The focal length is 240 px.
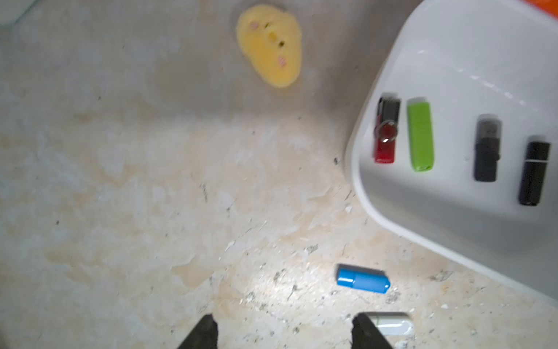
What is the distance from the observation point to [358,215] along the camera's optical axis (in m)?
0.238

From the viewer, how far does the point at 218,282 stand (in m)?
0.247

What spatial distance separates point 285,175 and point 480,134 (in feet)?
0.619

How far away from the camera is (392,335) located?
0.244 metres

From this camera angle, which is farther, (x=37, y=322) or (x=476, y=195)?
(x=37, y=322)

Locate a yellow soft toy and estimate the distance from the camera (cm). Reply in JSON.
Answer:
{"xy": [270, 46], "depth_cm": 20.2}

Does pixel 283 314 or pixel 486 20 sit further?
pixel 283 314

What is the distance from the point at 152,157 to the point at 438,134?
0.901 feet

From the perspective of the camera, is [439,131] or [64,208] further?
[64,208]

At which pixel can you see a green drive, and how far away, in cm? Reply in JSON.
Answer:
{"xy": [420, 135], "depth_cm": 21.8}

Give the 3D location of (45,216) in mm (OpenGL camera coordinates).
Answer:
(-225, -39, -250)

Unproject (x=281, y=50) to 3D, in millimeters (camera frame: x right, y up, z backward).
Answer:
(2, 93, -202)

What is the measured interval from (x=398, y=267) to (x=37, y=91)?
1.243ft

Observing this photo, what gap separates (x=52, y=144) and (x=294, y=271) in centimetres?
25.7

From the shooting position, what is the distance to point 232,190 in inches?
9.48

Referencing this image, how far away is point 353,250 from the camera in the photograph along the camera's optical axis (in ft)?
0.786

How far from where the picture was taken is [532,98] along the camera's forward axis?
0.717ft

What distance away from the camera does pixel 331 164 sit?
0.771 ft

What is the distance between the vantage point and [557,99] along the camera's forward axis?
20.8 centimetres

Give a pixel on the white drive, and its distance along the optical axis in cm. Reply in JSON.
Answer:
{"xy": [397, 322], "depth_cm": 23.7}

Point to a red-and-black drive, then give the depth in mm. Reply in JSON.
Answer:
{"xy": [385, 133], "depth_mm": 220}
